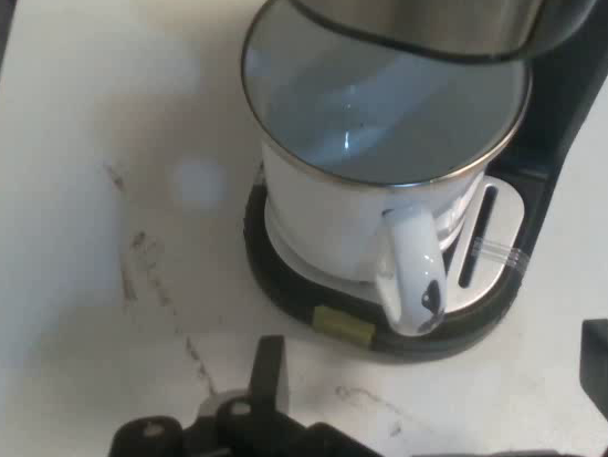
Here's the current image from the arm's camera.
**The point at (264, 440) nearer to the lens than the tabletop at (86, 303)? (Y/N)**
Y

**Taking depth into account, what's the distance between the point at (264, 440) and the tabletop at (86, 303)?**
around 178 millimetres

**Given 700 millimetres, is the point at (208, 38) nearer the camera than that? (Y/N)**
Y

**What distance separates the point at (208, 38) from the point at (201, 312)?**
around 148 millimetres

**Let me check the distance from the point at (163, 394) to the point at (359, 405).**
around 75 millimetres

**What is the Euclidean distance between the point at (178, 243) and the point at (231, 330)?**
around 46 millimetres

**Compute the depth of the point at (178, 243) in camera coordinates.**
around 286 millimetres

